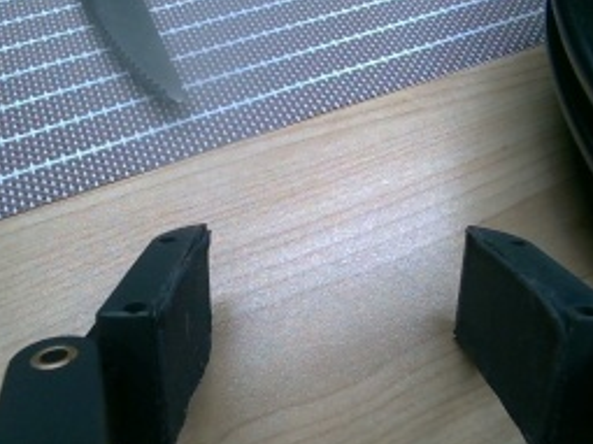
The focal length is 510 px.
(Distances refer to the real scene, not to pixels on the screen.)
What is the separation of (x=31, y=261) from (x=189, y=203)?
0.039m

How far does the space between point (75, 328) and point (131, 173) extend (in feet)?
0.137

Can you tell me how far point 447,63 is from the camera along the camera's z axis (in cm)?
15.2

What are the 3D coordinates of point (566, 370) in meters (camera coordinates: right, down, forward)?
(0.036, 0.020, 0.066)

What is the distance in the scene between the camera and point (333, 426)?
98 mm

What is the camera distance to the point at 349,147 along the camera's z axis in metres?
0.135

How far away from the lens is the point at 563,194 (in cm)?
12.8

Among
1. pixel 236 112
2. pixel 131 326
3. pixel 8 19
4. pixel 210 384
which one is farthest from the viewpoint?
pixel 8 19

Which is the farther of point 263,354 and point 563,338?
point 263,354

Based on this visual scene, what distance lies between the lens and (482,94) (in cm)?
14.6

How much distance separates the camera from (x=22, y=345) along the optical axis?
104 millimetres

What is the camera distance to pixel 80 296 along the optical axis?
111 mm

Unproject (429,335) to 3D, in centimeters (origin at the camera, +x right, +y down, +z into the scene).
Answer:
(2.8, 2.4, 10.8)

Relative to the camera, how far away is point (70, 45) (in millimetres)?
153

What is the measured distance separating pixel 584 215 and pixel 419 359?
0.190 feet

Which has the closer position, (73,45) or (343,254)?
(343,254)

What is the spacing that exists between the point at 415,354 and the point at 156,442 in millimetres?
58

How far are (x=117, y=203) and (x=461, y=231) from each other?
84 mm

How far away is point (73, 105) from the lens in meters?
0.140

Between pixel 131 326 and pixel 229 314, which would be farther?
pixel 229 314

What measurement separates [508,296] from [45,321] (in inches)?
3.64

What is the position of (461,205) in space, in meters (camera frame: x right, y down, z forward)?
(0.041, -0.004, 0.126)

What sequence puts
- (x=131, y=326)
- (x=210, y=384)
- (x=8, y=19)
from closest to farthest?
(x=131, y=326) < (x=210, y=384) < (x=8, y=19)
